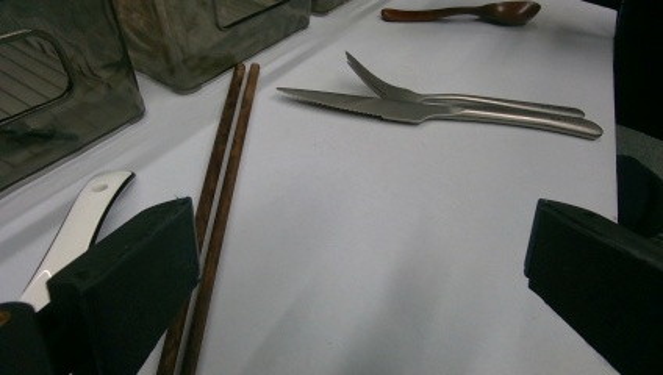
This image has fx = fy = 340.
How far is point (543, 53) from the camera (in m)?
0.330
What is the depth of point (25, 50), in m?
0.137
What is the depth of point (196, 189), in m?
0.172
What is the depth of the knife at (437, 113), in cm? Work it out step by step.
Real span ≈ 20.9 cm
Edge pixels: (312, 102), (601, 129)
Span in the image = √((601 - 312)² + (129 - 102)²) = 290 px
Distance from the camera = focal length × real span / span in the image = 340 × 20.9 / 290 = 24.5 cm
